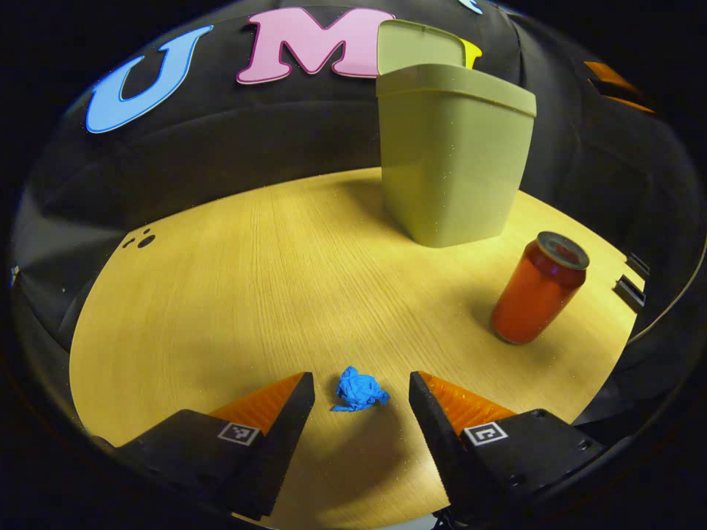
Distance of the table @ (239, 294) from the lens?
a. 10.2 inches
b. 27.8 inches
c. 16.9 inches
a.
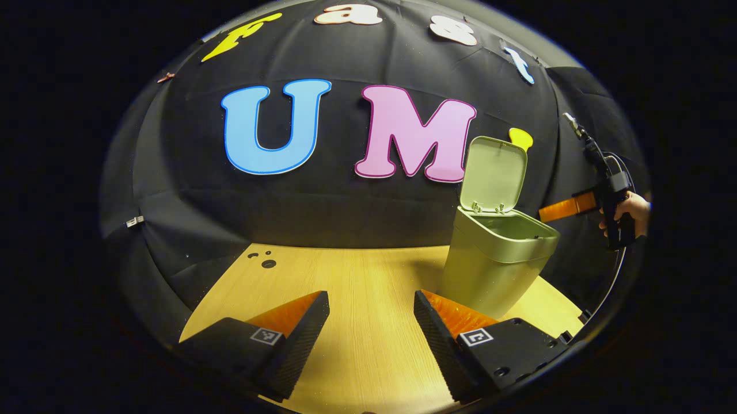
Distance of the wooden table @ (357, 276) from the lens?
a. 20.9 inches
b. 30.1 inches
a.
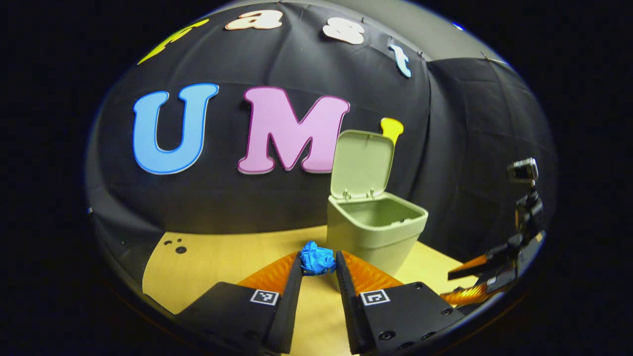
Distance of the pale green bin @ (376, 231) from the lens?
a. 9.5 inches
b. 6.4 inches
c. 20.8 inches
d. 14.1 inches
a.
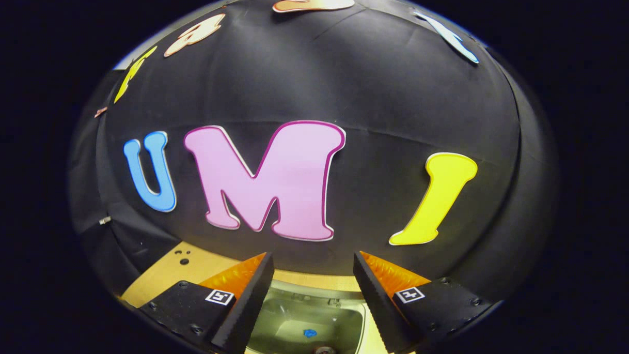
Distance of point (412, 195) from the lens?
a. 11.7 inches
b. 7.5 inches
a.
